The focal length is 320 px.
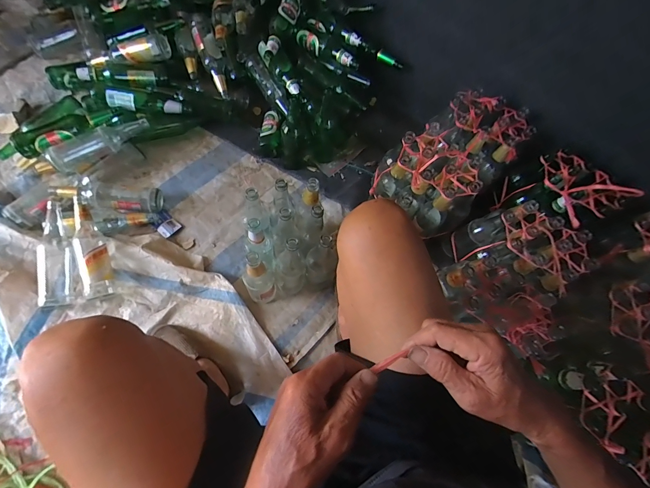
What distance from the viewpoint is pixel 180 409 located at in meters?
0.348

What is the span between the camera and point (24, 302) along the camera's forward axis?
793 millimetres

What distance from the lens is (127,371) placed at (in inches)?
12.64

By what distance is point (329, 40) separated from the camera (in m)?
1.069

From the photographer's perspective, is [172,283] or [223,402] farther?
[172,283]

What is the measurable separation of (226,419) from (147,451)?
12.6cm

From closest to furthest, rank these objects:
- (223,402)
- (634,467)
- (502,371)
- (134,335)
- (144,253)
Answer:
1. (502,371)
2. (134,335)
3. (223,402)
4. (634,467)
5. (144,253)

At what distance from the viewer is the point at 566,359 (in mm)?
754

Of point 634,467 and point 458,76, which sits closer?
point 634,467

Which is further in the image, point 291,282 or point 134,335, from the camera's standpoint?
point 291,282

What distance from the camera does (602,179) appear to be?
2.743 feet

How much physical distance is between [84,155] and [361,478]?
1.067 metres

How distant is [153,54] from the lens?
40.53 inches

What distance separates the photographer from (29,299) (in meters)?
0.801

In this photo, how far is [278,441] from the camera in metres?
0.257

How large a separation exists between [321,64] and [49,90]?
3.126ft

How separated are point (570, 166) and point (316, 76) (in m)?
0.804

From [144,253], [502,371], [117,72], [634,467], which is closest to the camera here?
[502,371]

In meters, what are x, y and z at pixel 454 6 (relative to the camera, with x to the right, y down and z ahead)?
(0.410, -0.753, 1.015)

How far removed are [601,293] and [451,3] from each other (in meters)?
0.951

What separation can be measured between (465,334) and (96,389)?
34.9 centimetres

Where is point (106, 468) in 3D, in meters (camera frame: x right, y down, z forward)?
(-0.199, 0.204, 0.292)

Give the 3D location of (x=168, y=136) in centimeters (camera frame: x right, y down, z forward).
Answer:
(-52.9, -36.2, 107.8)
